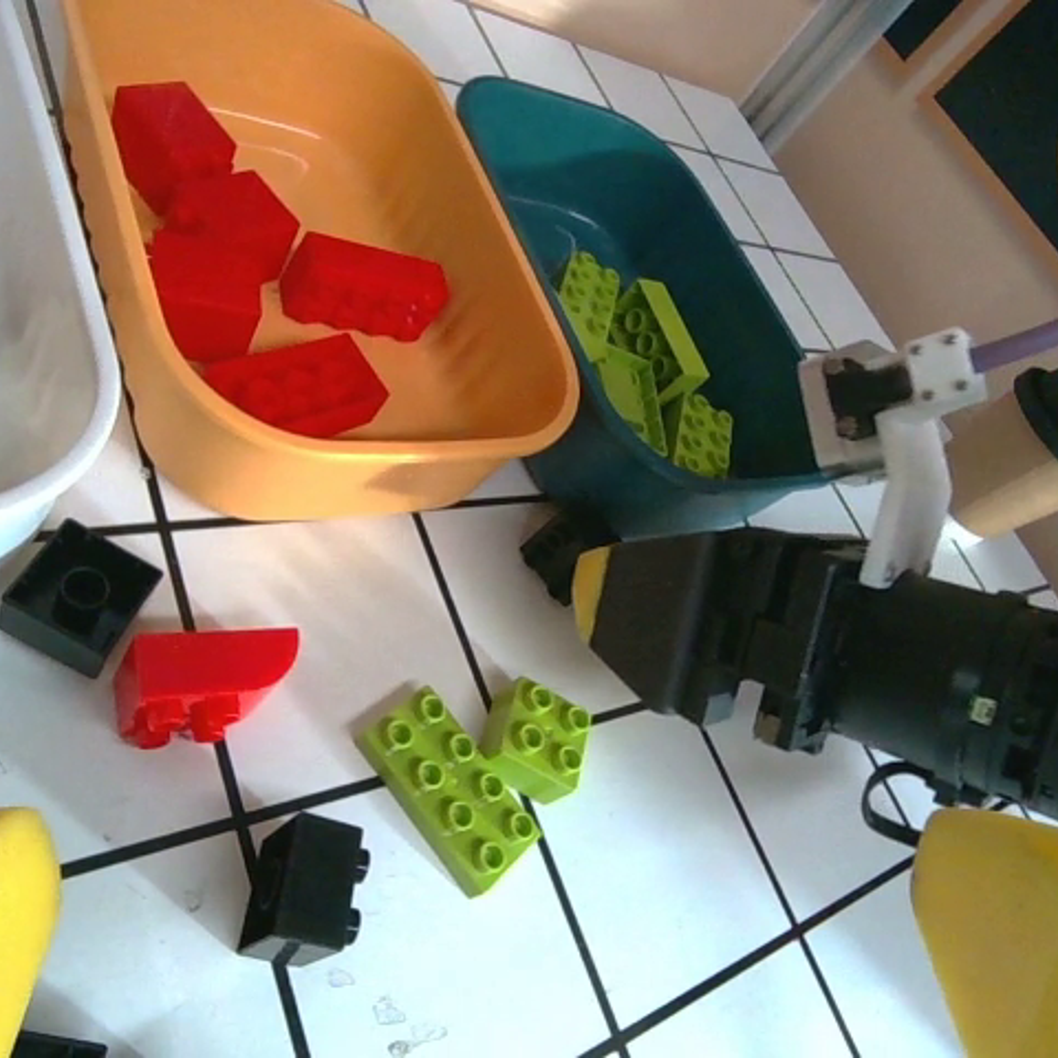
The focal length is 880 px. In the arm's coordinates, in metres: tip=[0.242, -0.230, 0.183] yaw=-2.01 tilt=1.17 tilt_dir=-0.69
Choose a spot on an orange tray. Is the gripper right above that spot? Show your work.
Orange tray: pixel (408, 463)
Where the gripper would land: (123, 1029)
Gap right in the picture ≈ 0.040 m
Gap up in the picture ≈ 0.156 m
Picture right, in the arm's axes = (cos(yaw), sin(yaw)) = (cos(-2.01), sin(-2.01)) = (-0.425, -0.905)
Picture up, in the arm's axes = (-sin(yaw), cos(yaw)) = (0.905, -0.425)
Move = gap right × picture right + gap up × picture up = 0.040 × (-0.425, -0.905) + 0.156 × (0.905, -0.425) = (0.124, -0.103) m
Target = tip + move = (0.242, -0.230) + (0.124, -0.103) = (0.366, -0.333) m
Distance to move = √(0.124² + (-0.103)²) = 0.161 m
Lined up (within 0.02 m)? 0.161 ≥ 0.02, so no
